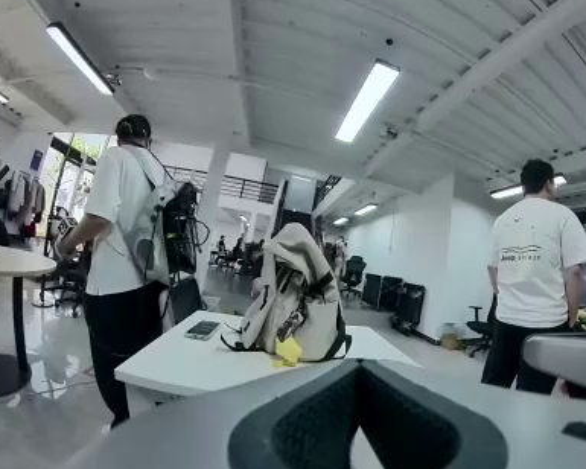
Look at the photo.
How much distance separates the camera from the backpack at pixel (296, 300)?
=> Roughly 0.646 meters
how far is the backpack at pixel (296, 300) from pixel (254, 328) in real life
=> Roughly 0.145 meters
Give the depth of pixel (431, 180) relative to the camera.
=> Roughly 3.493 meters
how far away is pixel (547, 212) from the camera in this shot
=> Roughly 0.657 meters
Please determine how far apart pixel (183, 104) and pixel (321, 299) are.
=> Roughly 3.512 meters
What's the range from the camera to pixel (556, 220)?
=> Roughly 0.607 meters
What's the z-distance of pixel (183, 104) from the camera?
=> Roughly 3.015 meters
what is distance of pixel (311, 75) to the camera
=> Roughly 2.145 meters
